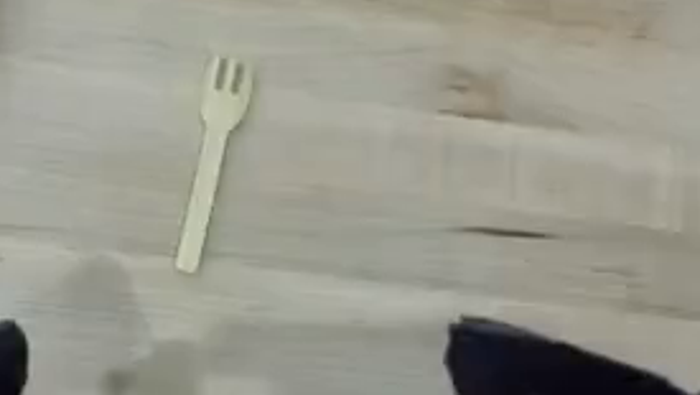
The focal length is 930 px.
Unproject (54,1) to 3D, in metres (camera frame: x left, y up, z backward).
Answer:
(0.150, 0.100, -0.467)

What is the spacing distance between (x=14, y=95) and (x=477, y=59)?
9.45 inches

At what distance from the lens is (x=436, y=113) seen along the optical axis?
1.641 ft

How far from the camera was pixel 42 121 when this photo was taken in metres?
0.455

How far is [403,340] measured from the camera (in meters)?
0.475

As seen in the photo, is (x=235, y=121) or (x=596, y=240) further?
(x=596, y=240)

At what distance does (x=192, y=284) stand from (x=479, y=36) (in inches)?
7.89

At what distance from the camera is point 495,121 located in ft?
1.661

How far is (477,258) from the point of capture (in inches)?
19.34

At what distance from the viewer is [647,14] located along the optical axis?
536 mm

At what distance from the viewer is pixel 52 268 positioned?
1.455ft

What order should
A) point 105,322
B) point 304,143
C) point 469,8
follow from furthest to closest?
1. point 469,8
2. point 304,143
3. point 105,322

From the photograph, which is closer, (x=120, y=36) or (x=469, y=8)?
(x=120, y=36)

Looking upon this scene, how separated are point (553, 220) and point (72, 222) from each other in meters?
0.248

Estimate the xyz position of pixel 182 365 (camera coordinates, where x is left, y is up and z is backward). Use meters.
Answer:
(0.083, -0.083, -0.449)

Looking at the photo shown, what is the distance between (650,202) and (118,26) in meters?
0.292

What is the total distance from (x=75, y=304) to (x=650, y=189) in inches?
12.04

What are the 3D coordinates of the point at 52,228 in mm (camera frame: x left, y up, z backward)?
(147, -15, -447)

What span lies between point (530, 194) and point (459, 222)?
0.136 ft

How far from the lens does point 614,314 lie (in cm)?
50.2

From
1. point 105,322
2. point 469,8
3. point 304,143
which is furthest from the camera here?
point 469,8

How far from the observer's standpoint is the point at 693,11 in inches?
21.34
